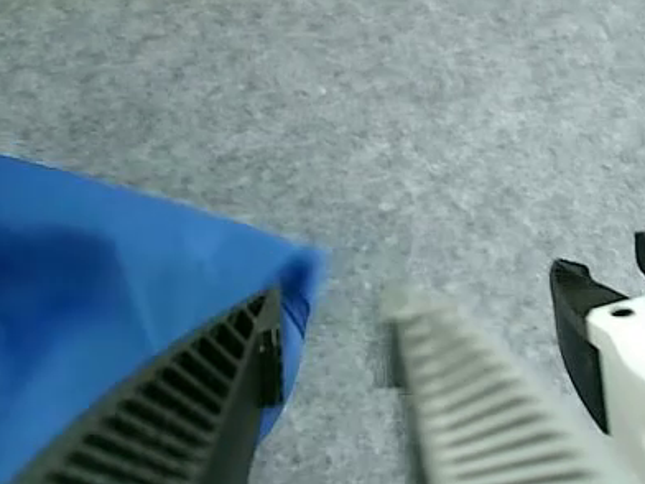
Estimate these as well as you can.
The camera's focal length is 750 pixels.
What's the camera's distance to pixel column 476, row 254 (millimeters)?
Its depth is about 305mm.
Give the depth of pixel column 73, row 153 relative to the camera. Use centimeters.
It's about 27cm away.
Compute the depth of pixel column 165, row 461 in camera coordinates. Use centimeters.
It's about 9cm away.
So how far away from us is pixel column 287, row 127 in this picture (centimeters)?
The depth is 29cm.
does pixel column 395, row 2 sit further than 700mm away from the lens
No.
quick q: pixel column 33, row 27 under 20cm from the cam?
No.
